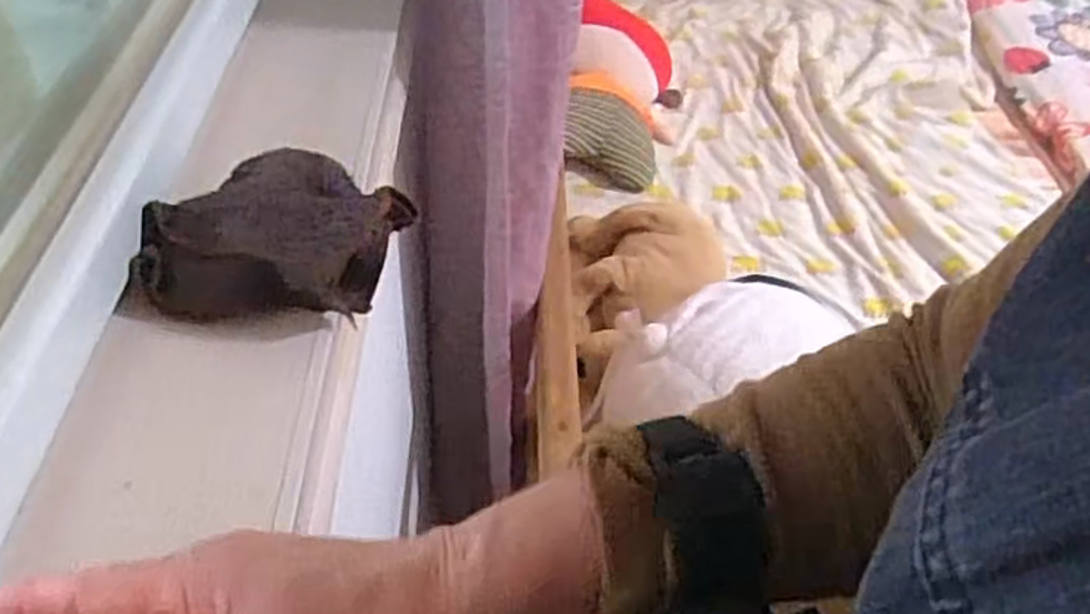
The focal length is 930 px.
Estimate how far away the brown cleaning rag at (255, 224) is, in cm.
50.4
